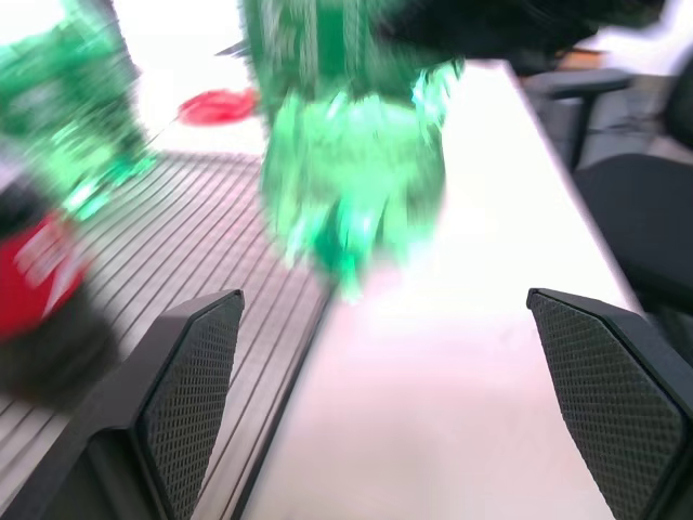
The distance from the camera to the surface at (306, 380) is 20.7 centimeters.
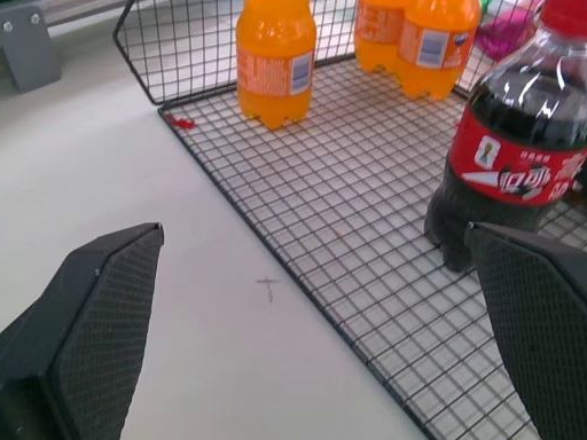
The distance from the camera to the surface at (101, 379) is 6.8 centimeters.
